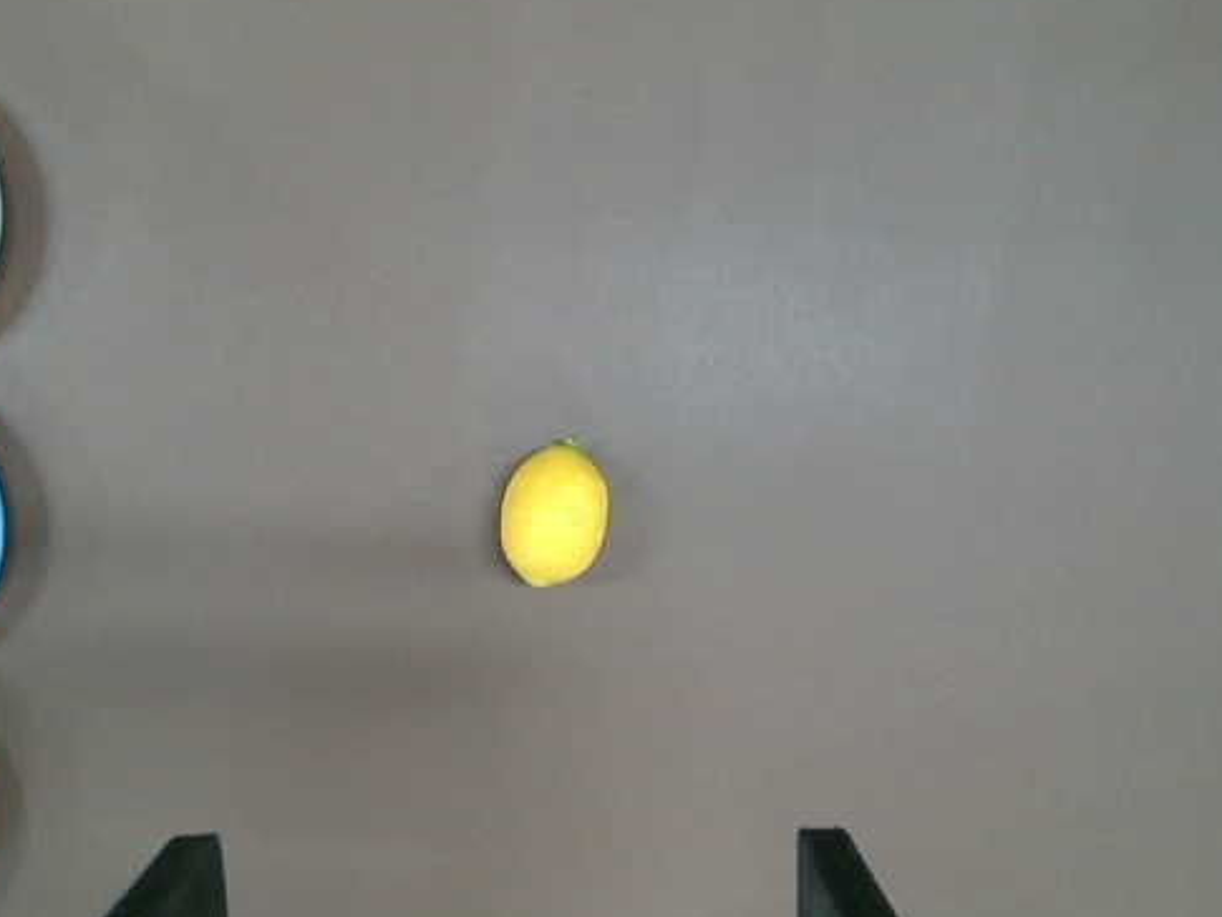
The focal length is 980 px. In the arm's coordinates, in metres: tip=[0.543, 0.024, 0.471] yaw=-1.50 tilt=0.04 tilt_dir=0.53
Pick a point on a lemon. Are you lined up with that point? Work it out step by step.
Lemon: at (553, 512)
Where the gripper would land: (567, 538)
Offset right in the picture: about -0.008 m
Offset up in the picture: about 0.016 m
Picture right, in the arm's axes = (cos(yaw), sin(yaw)) = (cos(-1.50), sin(-1.50)) = (0.071, -0.997)
Picture up, in the arm's axes = (-sin(yaw), cos(yaw)) = (0.997, 0.071)
Move = offset right * picture right + offset up * picture up = -0.008 * (0.071, -0.997) + 0.016 * (0.997, 0.071) = (0.015, 0.009) m
Goal = tip + move = (0.543, 0.024) + (0.015, 0.009) = (0.558, 0.033) m
Distance to move = sqrt(0.015^2 + 0.009^2) = 0.017 m
Lined up (within 0.02 m)? 0.017 < 0.02, so yes
